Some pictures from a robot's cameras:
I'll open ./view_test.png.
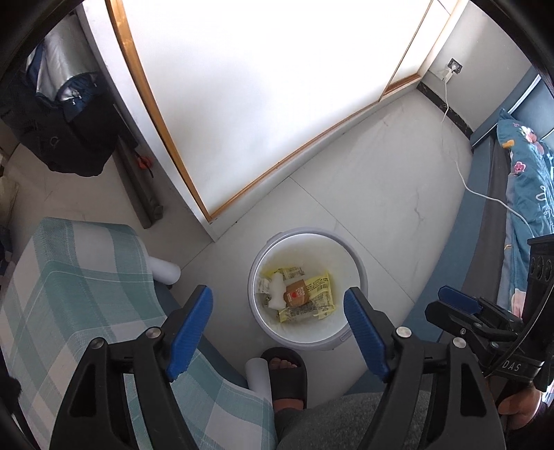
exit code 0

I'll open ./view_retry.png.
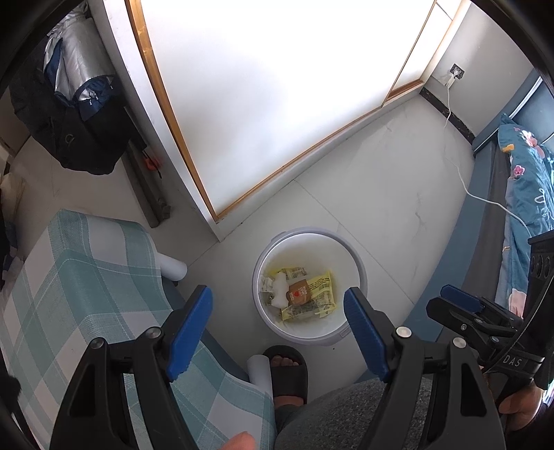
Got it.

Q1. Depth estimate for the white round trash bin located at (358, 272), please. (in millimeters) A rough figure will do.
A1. 355 millimeters.

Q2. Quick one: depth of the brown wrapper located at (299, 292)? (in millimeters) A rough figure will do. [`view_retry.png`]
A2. Looks like 495 millimeters.

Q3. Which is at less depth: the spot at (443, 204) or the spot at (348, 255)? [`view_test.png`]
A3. the spot at (348, 255)

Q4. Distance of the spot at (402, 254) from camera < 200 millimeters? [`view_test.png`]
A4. No

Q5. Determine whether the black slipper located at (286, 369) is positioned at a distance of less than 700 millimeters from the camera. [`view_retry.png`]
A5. Yes

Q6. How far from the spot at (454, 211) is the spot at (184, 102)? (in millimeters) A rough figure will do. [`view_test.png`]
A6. Best guess: 1007 millimeters.

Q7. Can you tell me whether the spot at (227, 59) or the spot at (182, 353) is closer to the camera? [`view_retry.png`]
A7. That would be the spot at (182, 353).

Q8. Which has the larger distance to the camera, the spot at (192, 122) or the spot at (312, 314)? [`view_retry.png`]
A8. My answer is the spot at (312, 314).

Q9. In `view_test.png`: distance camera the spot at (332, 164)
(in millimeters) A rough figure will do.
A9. Looks like 672 millimeters.

